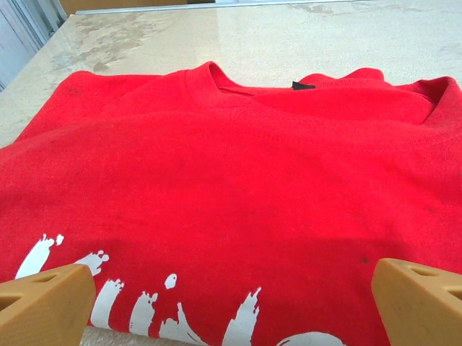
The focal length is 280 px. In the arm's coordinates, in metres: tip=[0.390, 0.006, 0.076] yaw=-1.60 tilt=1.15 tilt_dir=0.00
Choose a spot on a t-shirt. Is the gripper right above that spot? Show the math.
T-shirt: at (232, 213)
Where the gripper would land: (233, 292)
Gap right in the image: about -0.001 m
Gap up in the image: about 0.032 m
Image right, in the arm's axes = (cos(yaw), sin(yaw)) = (cos(-1.60), sin(-1.60)) = (-0.029, -1.000)
Image up, in the arm's axes = (-sin(yaw), cos(yaw)) = (1.000, -0.029)
Move = gap right * image right + gap up * image up = -0.001 * (-0.029, -1.000) + 0.032 * (1.000, -0.029) = (0.032, 0.000) m
Goal = tip + move = (0.390, 0.006) + (0.032, 0.000) = (0.422, 0.006) m
Distance to move = sqrt(0.032^2 + 0.000^2) = 0.032 m
Lined up (within 0.02 m)? 0.032 >= 0.02, so no
